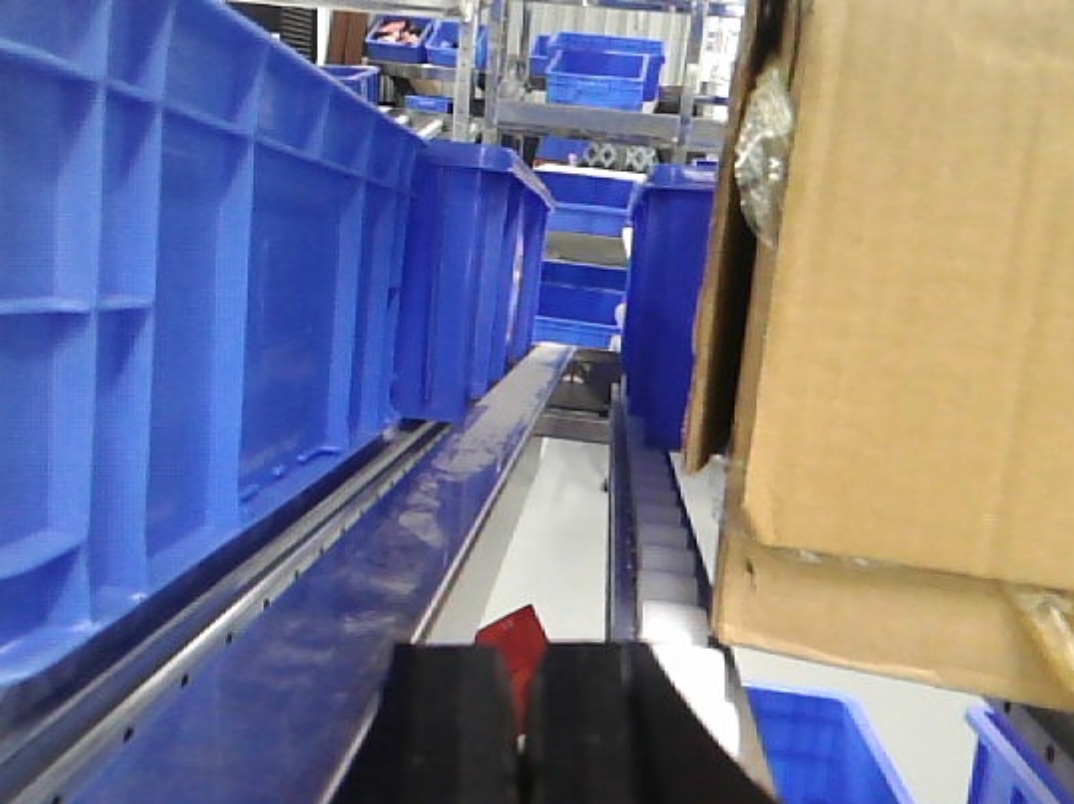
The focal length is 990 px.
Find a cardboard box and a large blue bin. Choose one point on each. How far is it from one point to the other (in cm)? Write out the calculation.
Cardboard box: at (947, 407), depth ≈ 26.4 cm
Large blue bin: at (472, 248), depth ≈ 59.7 cm
Difference across the image ≈ 17.8 cm
Depth difference = 59.7 − 26.4 = 33.3 cm
Total distance = √(difference across the image² + depth difference²) = √(17.8² + 33.3²) = 37.8 cm
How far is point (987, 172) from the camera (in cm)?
24.9
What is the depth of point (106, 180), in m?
0.243
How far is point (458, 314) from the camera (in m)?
0.597
